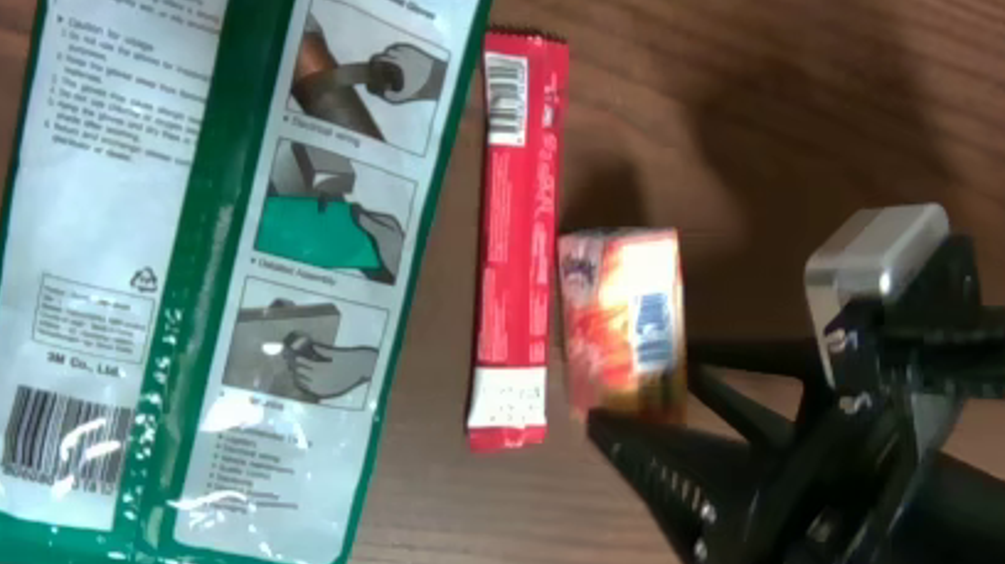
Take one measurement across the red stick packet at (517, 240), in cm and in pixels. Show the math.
True size ≈ 15.6 cm
Endpoints: (508, 446), (527, 32)
Size in pixels = √((527 − 508)² + (446 − 32)²) = 414 px
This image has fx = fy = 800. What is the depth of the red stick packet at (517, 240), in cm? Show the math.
Distance = focal length × true size / size in pixels = 800 × 15.6 / 414 = 30.1 cm
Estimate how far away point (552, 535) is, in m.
0.34
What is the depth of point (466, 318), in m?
0.31
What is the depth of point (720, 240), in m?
0.34
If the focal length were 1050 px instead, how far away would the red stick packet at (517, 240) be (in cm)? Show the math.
Distance = focal length × true size / size in pixels = 1050 × 15.6 / 414 = 39.6 cm
